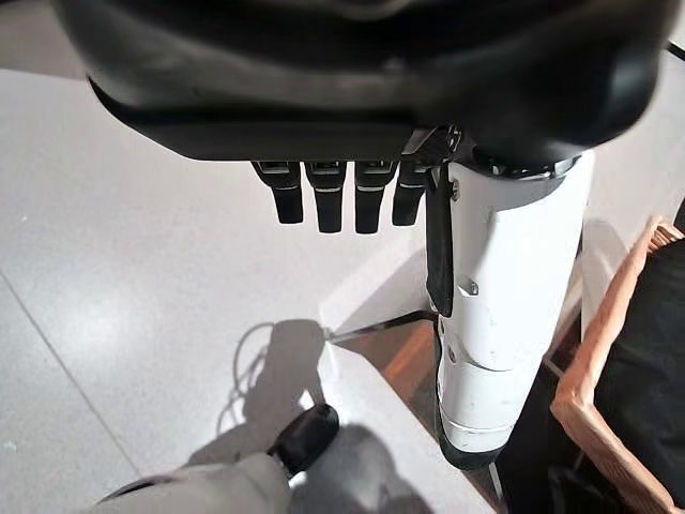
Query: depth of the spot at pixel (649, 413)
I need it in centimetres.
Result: 27.2 centimeters.
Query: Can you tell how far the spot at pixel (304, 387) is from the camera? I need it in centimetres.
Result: 61.7 centimeters.
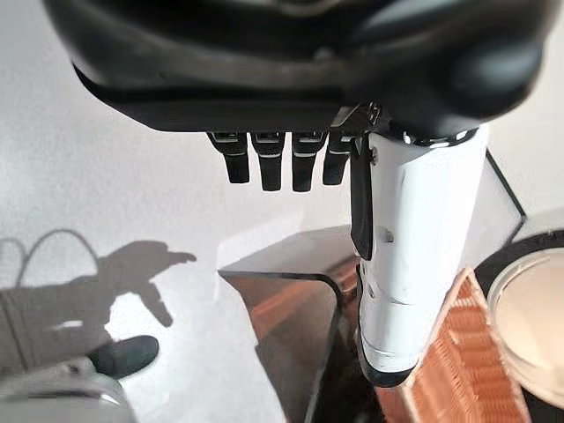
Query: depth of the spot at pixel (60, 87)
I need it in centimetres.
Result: 55.7 centimeters.
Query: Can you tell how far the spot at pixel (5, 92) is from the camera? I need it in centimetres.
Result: 52.6 centimeters.
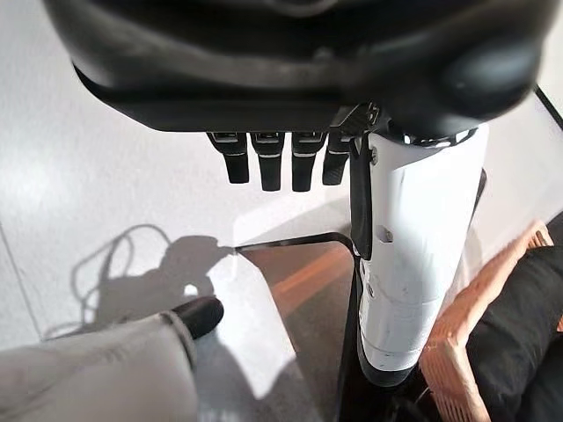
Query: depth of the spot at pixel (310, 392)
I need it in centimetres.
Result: 59.5 centimeters.
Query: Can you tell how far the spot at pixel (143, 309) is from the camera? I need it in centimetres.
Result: 52.4 centimeters.
